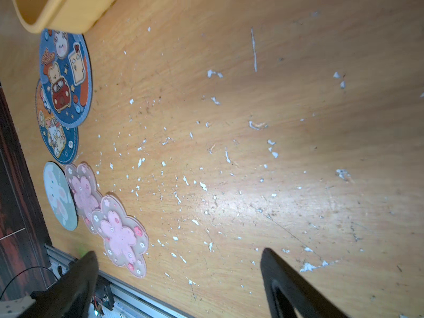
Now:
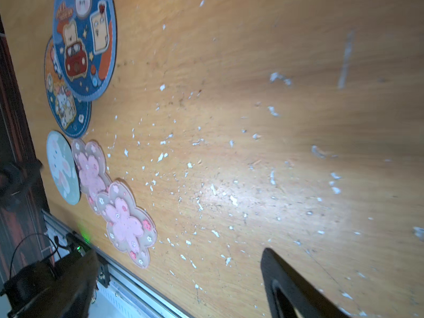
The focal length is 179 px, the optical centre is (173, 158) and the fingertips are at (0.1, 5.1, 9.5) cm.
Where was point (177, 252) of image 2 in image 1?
[168, 251]
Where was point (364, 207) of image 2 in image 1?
[298, 164]
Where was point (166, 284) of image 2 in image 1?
[164, 289]
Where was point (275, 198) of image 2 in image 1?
[233, 174]
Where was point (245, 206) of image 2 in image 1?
[212, 188]
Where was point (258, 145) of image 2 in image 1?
[211, 131]
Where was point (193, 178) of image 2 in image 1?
[168, 175]
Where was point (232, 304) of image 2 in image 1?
[222, 290]
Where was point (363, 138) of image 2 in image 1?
[281, 106]
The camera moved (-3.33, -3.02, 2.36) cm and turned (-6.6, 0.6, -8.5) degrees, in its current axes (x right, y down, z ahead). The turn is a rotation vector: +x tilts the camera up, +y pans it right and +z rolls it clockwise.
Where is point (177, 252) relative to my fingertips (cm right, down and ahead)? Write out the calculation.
Match in image 1: (168, 251)
Lens distortion: small
Corrected for the turn = (168, 251) rotated by (6.6, -0.6, 8.5) degrees = (155, 225)
Parallax in y = 225 - 252 = -27 px
Pixels from centre = 225 - 158 = 67 px
Depth = (focal length · move down - pixels from centre · move ahead) / parallax = (179 · (-3.02) - 67 · 2.36) / (-27) = (-540.58 - 158.12) / (-27) = -698.7 / (-27) = 25.9 cm
Right of the camera ≈ 0.6 cm
Down from the camera ≈ 12.7 cm
Offset = (right, down, depth) - fingertips = (0.6, 12.7, 25.9) - (0.1, 5.1, 9.5) = (0.5, 7.6, 16.4) cm
Would closing now pinch that exact spot? no
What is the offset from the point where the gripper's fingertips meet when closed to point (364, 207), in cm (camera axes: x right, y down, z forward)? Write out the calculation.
Match in image 1: (298, 164)
Lens distortion: small
Corrected for the turn = (298, 164) rotated by (6.6, -0.6, 8.5) degrees = (294, 162)
Parallax in x = 294 - 364 = -70 px
Pixels from centre = 294 - 173 = 121 px
Depth = (focal length · move right - pixels from centre · move ahead) / parallax = (179 · (-3.33) - 121 · 2.36) / (-70) = (-596.07 - 285.56) / (-70) = -881.63 / (-70) = 12.6 cm
Right of the camera ≈ 13.5 cm
Down from the camera ≈ 3.3 cm
Offset = (right, down, depth) - fingertips = (13.5, 3.3, 12.6) - (0.1, 5.1, 9.5) = (13.4, -1.8, 3.1) cm
Would closing now pinch that exact spot? no
